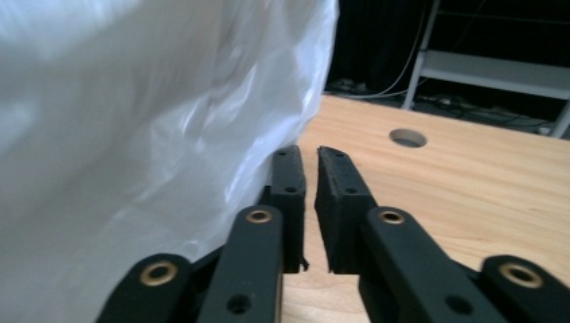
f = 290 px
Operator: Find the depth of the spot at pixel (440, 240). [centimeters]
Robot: 26.3cm.
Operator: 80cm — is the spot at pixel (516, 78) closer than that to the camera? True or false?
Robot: False.
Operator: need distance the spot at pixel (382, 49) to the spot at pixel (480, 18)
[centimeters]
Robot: 54.8cm.
